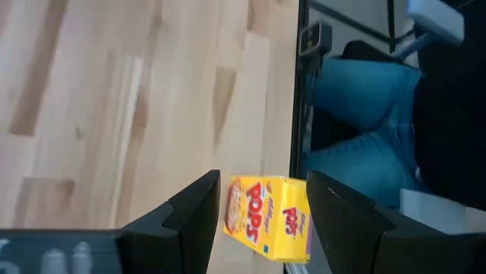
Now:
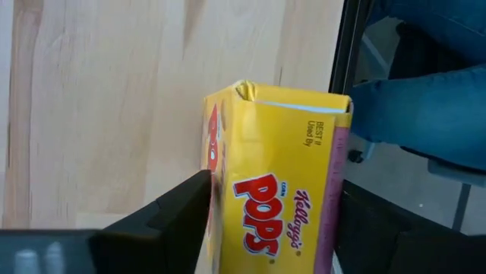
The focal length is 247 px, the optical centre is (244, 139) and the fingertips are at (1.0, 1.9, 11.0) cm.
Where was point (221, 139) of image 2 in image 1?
[266, 197]
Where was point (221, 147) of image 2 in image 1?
[266, 201]
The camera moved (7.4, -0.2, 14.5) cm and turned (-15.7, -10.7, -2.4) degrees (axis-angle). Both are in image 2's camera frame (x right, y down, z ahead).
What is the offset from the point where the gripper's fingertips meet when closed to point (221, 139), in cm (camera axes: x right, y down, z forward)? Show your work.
In image 1: (266, 197)
Lens distortion: small
Corrected for the turn = (266, 197) rotated by (15.7, 10.7, 2.4) degrees = (312, 131)
Parallax in x = 312 − 221 = 91 px
Pixels from centre = 312 − 244 = 68 px
Depth = (focal length × move right − pixels from centre × move ahead) ÷ parallax = (247 × 7.4 − 68 × 14.5) ÷ 91 = (1827.8 − 986) ÷ 91 = 841.8 ÷ 91 = 9.3 cm
Right of the camera = (x − centre x) × depth ÷ focal length = (221 − 244) × 9.3 ÷ 247 = -0.9 cm
Down from the camera = (y − centre y) × depth ÷ focal length = (139 − 139) × 9.3 ÷ 247 = 0.0 cm
From the fingertips = (right, down, depth) − fingertips = (-0.9, 0.0, 9.3) − (1.0, 1.9, 11.0) = (-1.9, -1.9, -1.7) cm
Between the fingers? no
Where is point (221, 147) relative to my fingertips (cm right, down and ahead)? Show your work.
In image 1: (266, 201)
Lens distortion: small
Corrected for the turn = (266, 201) rotated by (15.7, 10.7, 2.4) degrees = (311, 135)
Parallax in x = 311 − 221 = 90 px
Pixels from centre = 311 − 244 = 67 px
Depth = (focal length × move right − pixels from centre × move ahead) ÷ parallax = (247 × 7.4 − 67 × 14.5) ÷ 90 = (1827.8 − 971.5) ÷ 90 = 856.3 ÷ 90 = 9.5 cm
Right of the camera = (x − centre x) × depth ÷ focal length = (221 − 244) × 9.5 ÷ 247 = -0.9 cm
Down from the camera = (y − centre y) × depth ÷ focal length = (147 − 139) × 9.5 ÷ 247 = 0.3 cm
From the fingertips = (right, down, depth) − fingertips = (-0.9, 0.3, 9.5) − (1.0, 1.9, 11.0) = (-1.9, -1.6, -1.5) cm
Between the fingers? no
